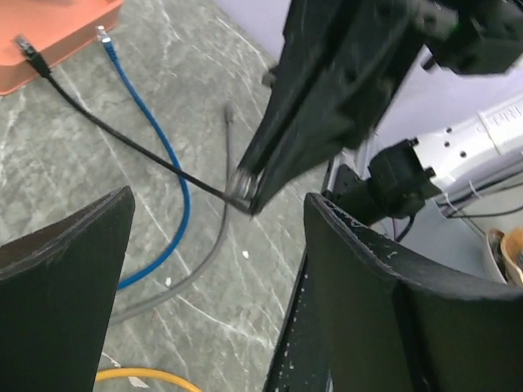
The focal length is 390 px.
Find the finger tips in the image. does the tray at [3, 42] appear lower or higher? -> higher
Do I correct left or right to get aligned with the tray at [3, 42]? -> left
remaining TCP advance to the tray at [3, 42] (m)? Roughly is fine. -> 0.25
